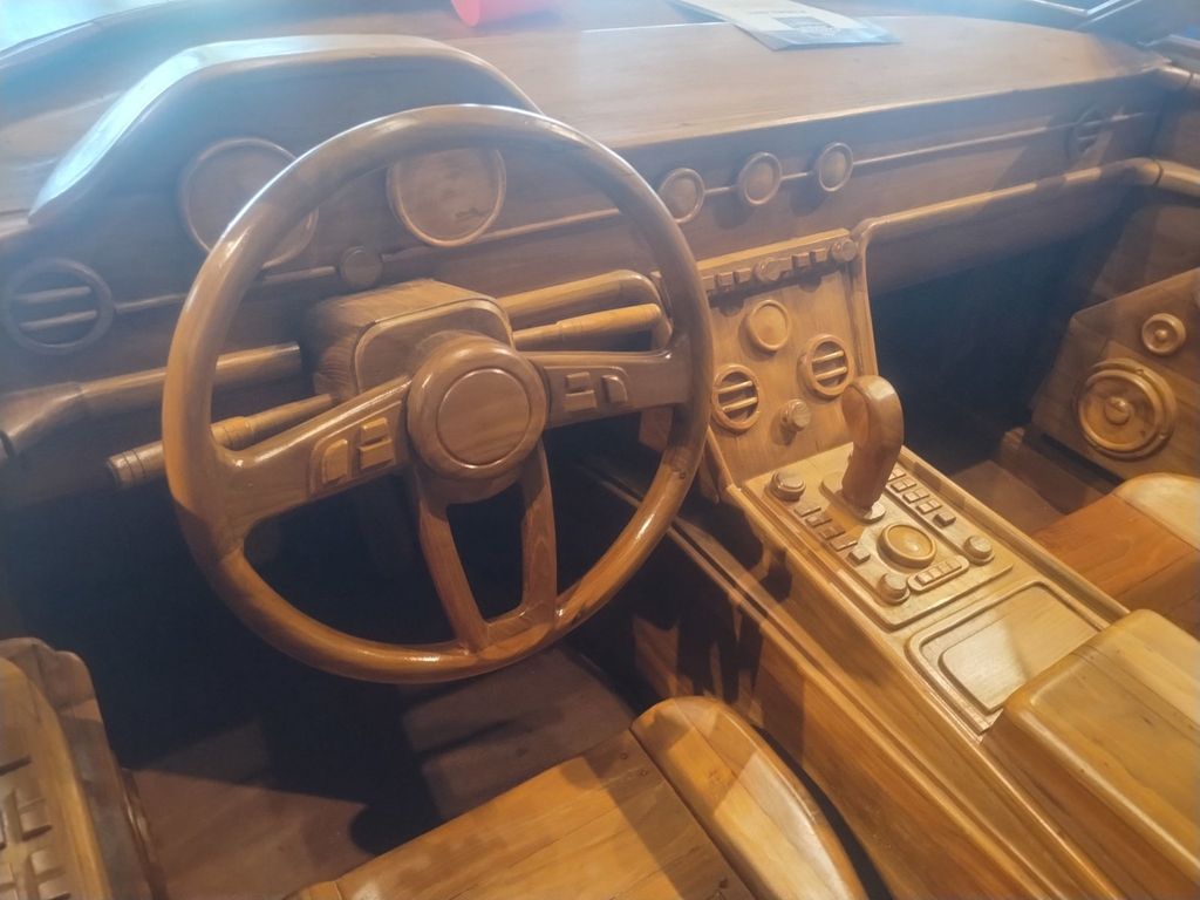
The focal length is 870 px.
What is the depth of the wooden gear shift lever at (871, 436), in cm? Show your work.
Opposite edges: (870, 374), (868, 513)
True size ≈ 15.0 cm
Size in pixels = sqrt((870 - 868)^2 + (513 - 374)^2) = 139 px
Depth = focal length * true size / size in pixels = 870 * 15.0 / 139 = 93.9 cm
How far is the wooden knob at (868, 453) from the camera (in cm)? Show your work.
Opposite edges: (869, 375), (867, 513)
True size ≈ 14.9 cm
Size in pixels = sqrt((869 - 867)^2 + (513 - 375)^2) = 138 px
Depth = focal length * true size / size in pixels = 870 * 14.9 / 138 = 93.9 cm
